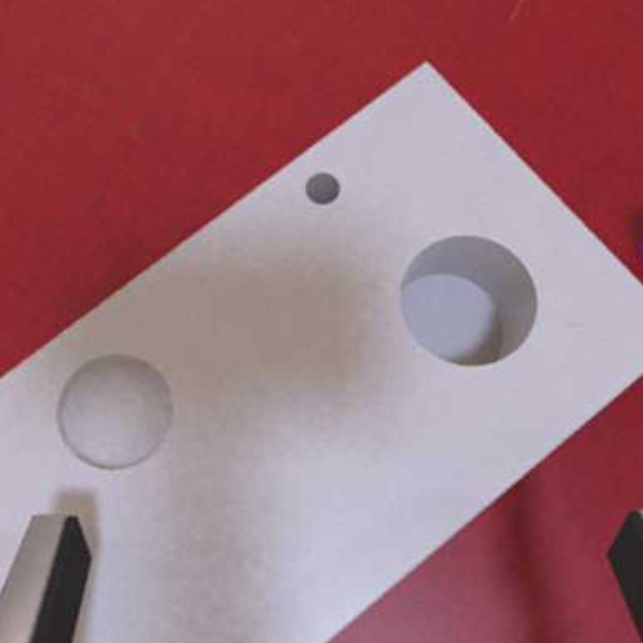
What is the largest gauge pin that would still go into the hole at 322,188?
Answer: 0.3 inches
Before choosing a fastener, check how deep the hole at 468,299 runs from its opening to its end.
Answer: 0.9 inches
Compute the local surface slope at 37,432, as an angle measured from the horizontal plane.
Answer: 0 deg
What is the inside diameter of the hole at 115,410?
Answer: 0.9 inches
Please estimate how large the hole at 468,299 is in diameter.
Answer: 1.1 inches
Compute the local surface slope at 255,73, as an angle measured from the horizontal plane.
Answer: 0 deg
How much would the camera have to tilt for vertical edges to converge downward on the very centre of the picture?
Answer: 16 deg
